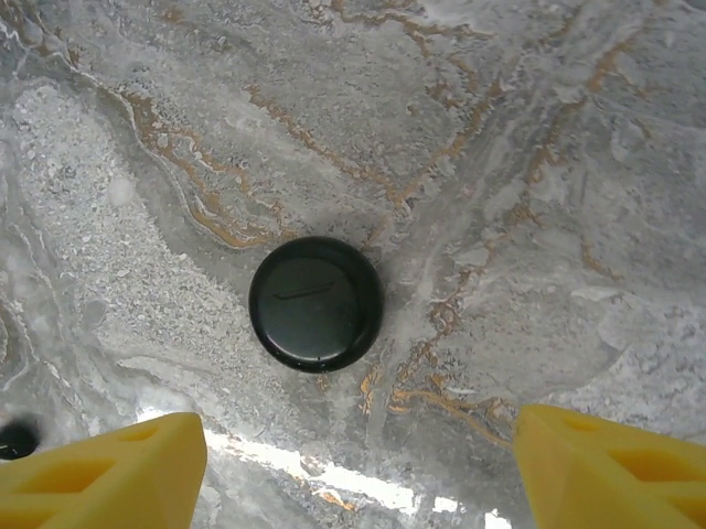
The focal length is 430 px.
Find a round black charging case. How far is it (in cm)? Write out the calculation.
Position in the image: (317, 304)
Edges: (316, 237), (316, 373)
Span in the image = 373 − 237 = 136 px
True span ≈ 4.8 cm
Depth = focal length × true span ÷ span in the image = 430 × 4.8 ÷ 136 = 15.2 cm
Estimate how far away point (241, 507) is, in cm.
18.0
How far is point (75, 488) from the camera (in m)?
0.072
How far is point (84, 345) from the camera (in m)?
0.190
